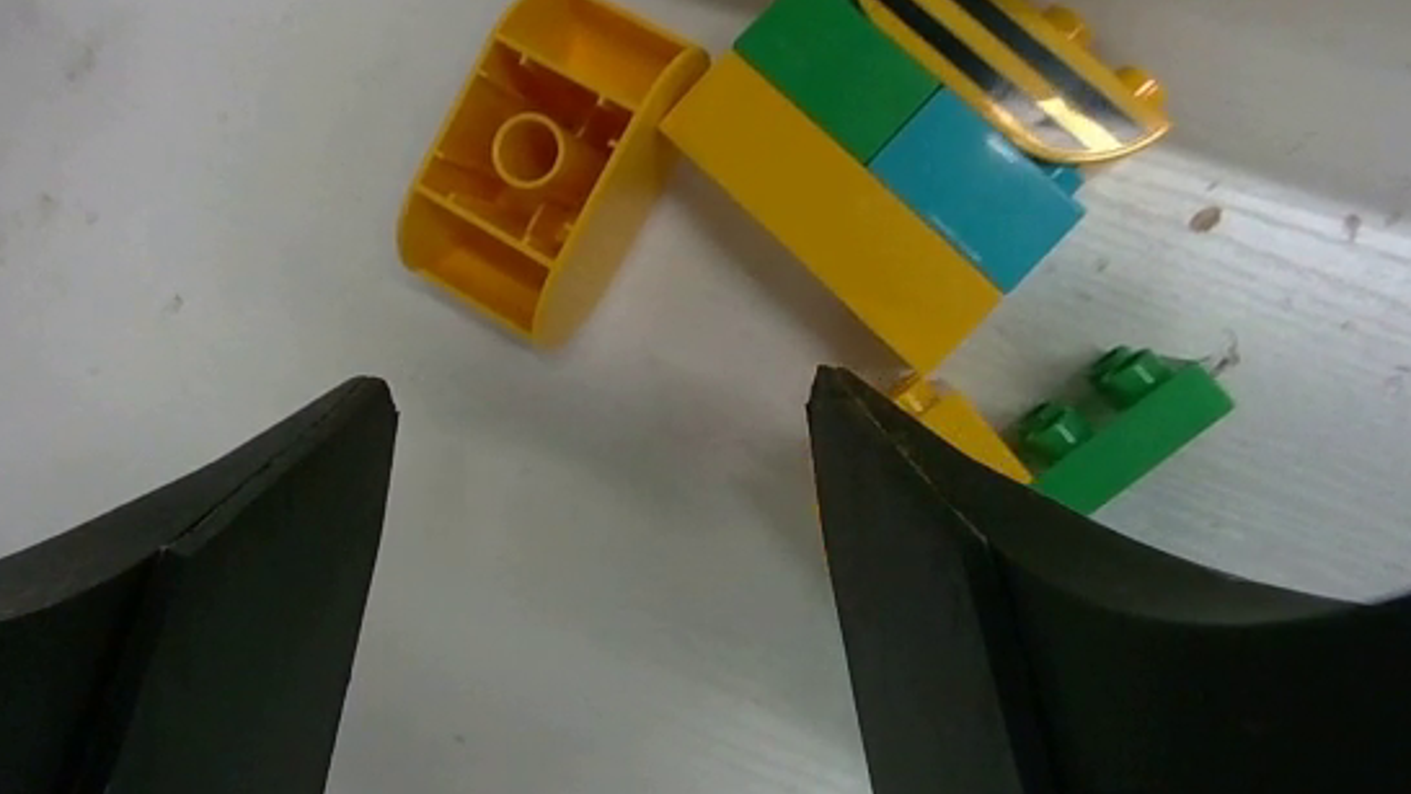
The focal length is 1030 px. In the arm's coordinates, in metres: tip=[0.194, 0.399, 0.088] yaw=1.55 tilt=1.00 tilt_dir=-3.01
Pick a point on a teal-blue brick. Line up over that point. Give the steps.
Teal-blue brick: at (967, 179)
Where the gripper would land: (684, 389)
Gap right in the picture ≈ 0.055 m
Gap up in the picture ≈ 0.034 m
Picture right, in the arm's axes = (cos(yaw), sin(yaw)) = (cos(1.55), sin(1.55)) = (0.021, 1.000)
Picture up, in the arm's axes = (-sin(yaw), cos(yaw)) = (-1.000, 0.021)
Move = gap right × picture right + gap up × picture up = 0.055 × (0.021, 1.000) + 0.034 × (-1.000, 0.021) = (-0.033, 0.056) m
Target = tip + move = (0.194, 0.399) + (-0.033, 0.056) = (0.161, 0.455) m
Distance to move = √((-0.033)² + 0.056²) = 0.065 m
Lined up before the move (within 0.02 m)? 0.065 ≥ 0.02, so no
